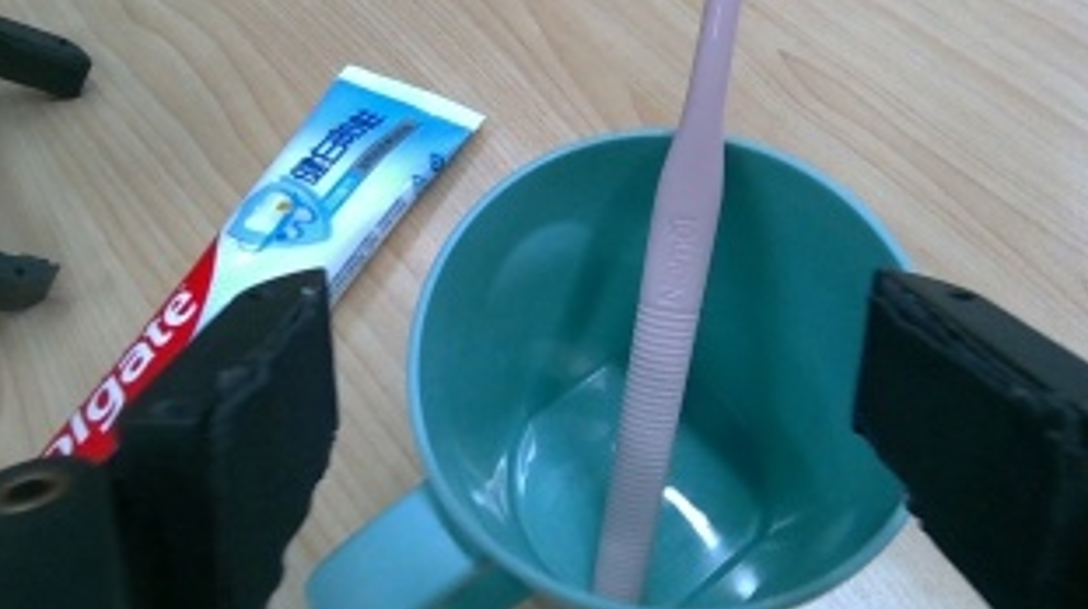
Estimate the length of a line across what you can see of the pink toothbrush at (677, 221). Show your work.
True size: about 1.2 cm
Endpoints: (652, 217), (714, 229)
Size in pixels = sqrt((714 - 652)^2 + (229 - 217)^2) = 63 px
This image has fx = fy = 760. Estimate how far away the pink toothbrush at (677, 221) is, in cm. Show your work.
Depth = focal length * true size / size in pixels = 760 * 1.2 / 63 = 14.5 cm
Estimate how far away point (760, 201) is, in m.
0.15
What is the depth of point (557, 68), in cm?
28.8
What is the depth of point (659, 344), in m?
0.15
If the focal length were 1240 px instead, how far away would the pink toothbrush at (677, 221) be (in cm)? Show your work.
Depth = focal length * true size / size in pixels = 1240 * 1.2 / 63 = 23.6 cm
